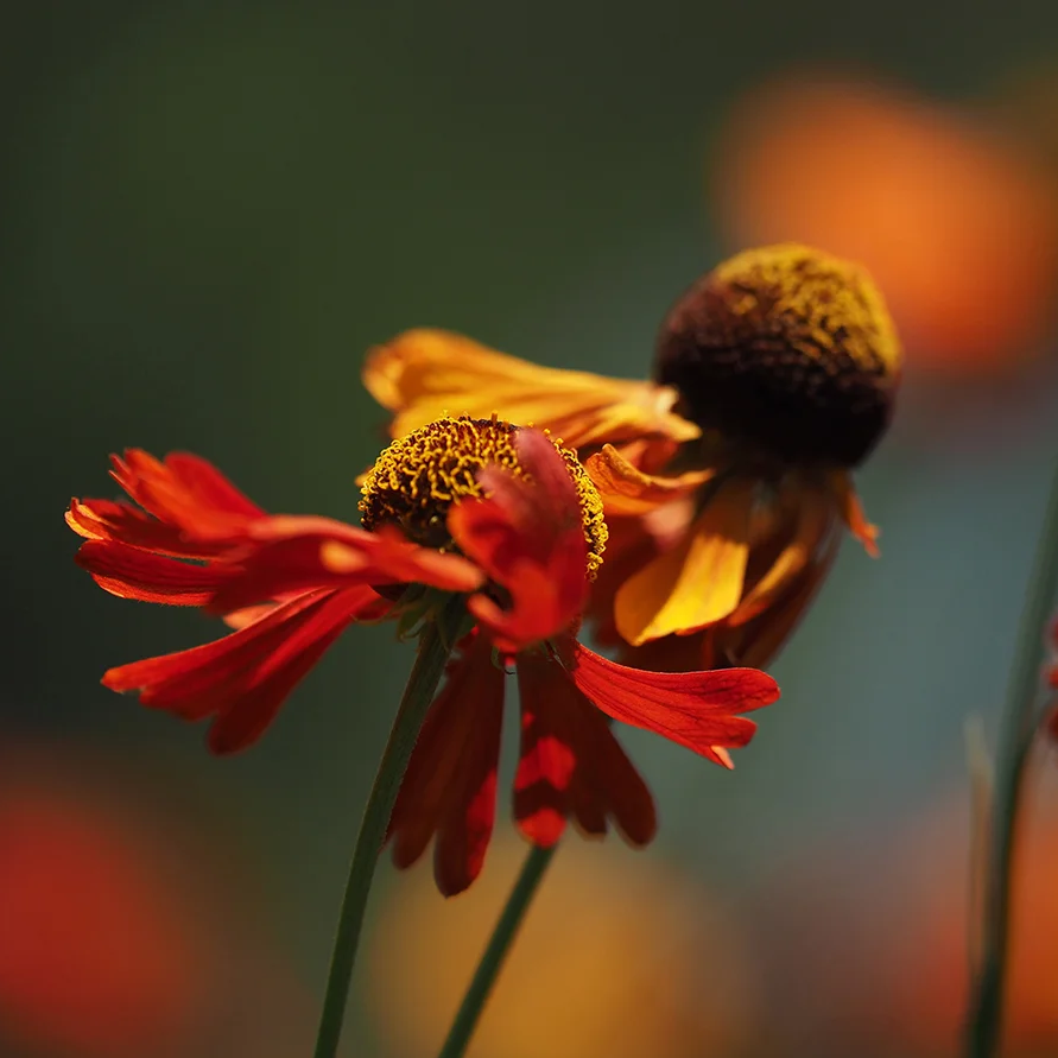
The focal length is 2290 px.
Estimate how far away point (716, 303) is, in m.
0.210
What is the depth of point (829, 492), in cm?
21.1
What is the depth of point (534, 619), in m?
0.136
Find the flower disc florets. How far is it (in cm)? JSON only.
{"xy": [455, 476], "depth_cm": 16.1}
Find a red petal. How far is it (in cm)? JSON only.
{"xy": [244, 667], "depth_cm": 15.5}
